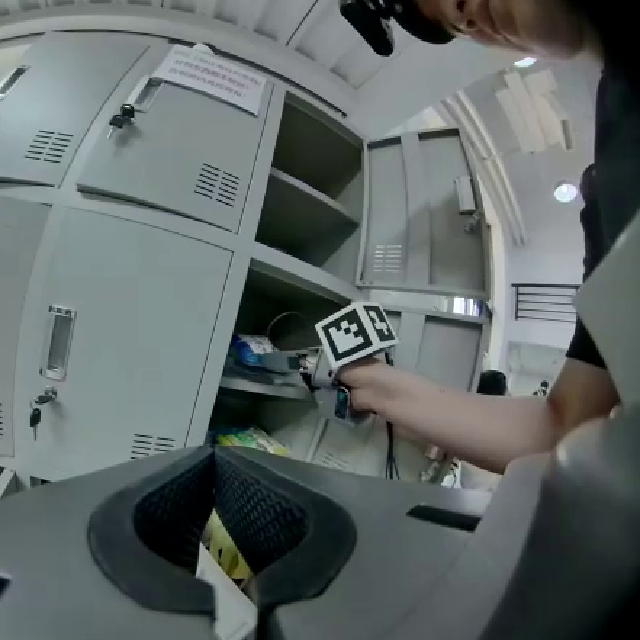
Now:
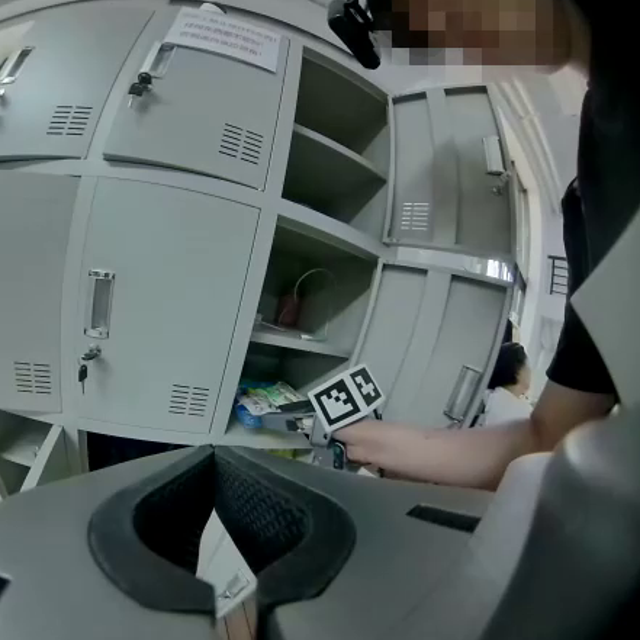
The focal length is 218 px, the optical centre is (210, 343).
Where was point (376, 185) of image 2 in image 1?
[349, 229]
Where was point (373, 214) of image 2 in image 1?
[345, 257]
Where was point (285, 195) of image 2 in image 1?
[258, 238]
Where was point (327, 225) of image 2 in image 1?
[299, 269]
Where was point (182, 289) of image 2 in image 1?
[147, 332]
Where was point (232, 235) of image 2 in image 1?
[203, 278]
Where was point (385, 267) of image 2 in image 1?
hidden
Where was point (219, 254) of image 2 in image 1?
[189, 297]
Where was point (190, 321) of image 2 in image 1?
[155, 366]
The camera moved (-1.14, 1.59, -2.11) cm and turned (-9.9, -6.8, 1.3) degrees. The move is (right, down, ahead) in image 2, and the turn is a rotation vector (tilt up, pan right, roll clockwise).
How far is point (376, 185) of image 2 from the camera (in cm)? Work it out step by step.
Same point in image 1: (349, 229)
Lens distortion: too large to triangulate
Depth ≈ 40.5 cm
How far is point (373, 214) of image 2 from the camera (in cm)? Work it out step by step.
Same point in image 1: (345, 257)
Lens distortion: too large to triangulate
Depth ≈ 43.2 cm
